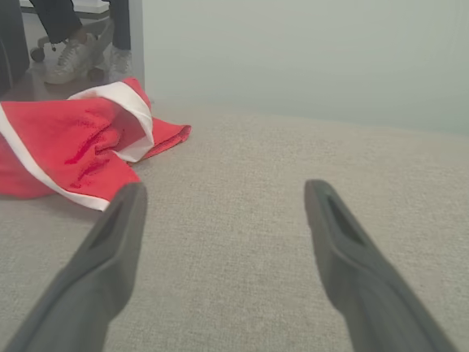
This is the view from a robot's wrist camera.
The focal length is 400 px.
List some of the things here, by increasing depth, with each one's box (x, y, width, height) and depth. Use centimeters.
white sneaker: [106, 45, 26, 38]; 165.9 cm
white sneaker: [43, 33, 60, 52]; 177.0 cm

